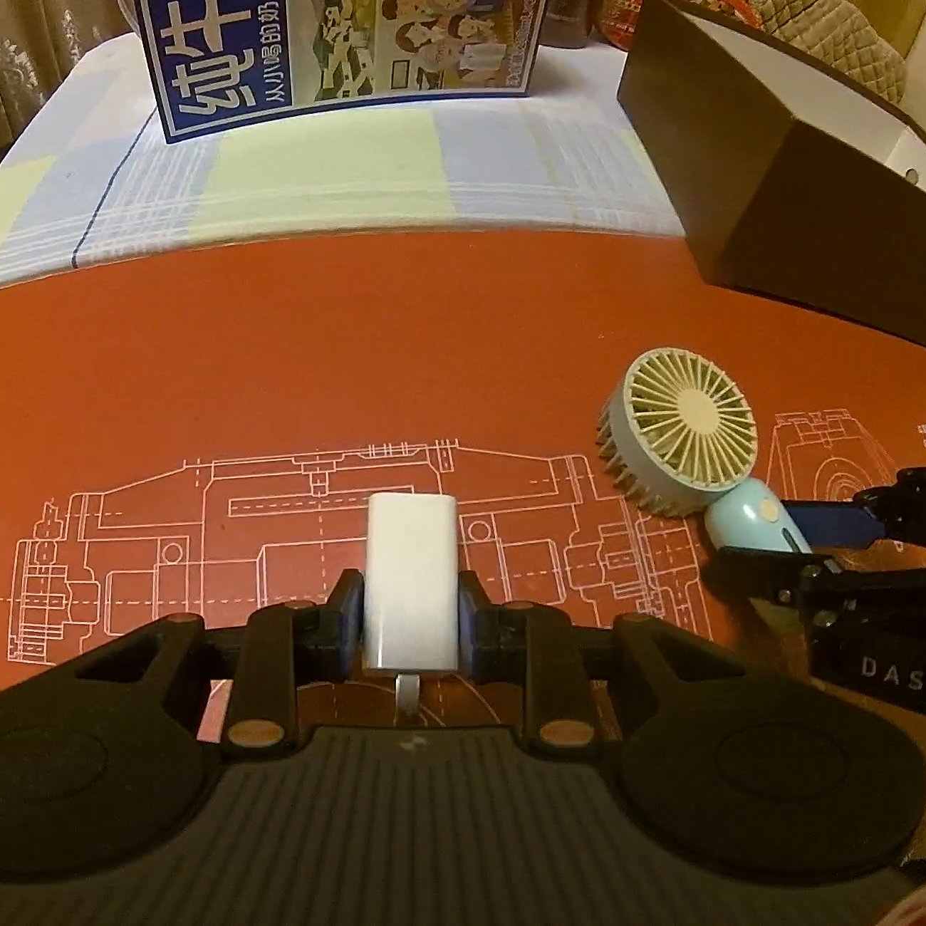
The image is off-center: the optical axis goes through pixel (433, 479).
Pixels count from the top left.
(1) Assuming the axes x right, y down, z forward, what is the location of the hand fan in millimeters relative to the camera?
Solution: (100, -7, 179)
